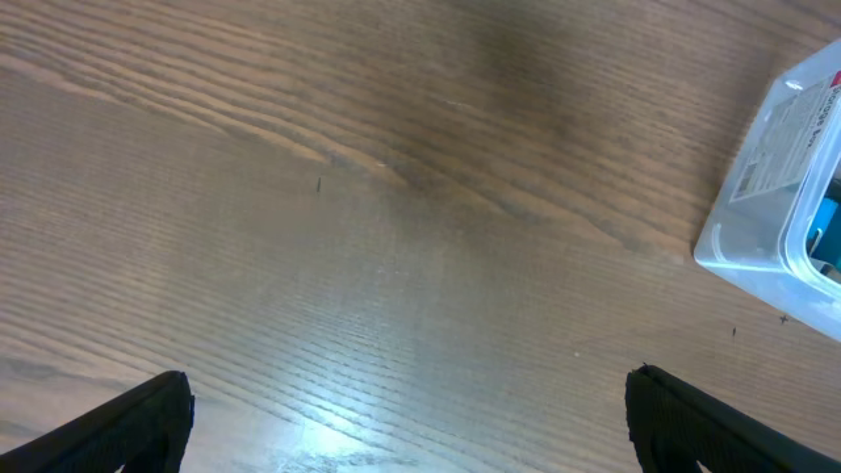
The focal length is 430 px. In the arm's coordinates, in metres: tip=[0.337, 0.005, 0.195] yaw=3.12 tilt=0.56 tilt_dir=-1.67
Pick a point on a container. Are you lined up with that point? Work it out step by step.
Container: pixel (760, 235)
Going straight down, the gripper lands at: (407, 317)
Gap right in the image ≈ 0.205 m
Gap up in the image ≈ 0.051 m
Image right, in the arm's axes = (cos(yaw), sin(yaw)) = (cos(3.12), sin(3.12)) = (-1.000, 0.022)
Image up, in the arm's axes = (-sin(yaw), cos(yaw)) = (-0.022, -1.000)
Move = gap right × image right + gap up × image up = 0.205 × (-1.000, 0.022) + 0.051 × (-0.022, -1.000) = (-0.206, -0.046) m
Goal = tip + move = (0.337, 0.005) + (-0.206, -0.046) = (0.131, -0.041) m
Length of the move = √((-0.206)² + (-0.046)²) = 0.211 m
Lined up (within 0.02 m)? 0.211 ≥ 0.02, so no
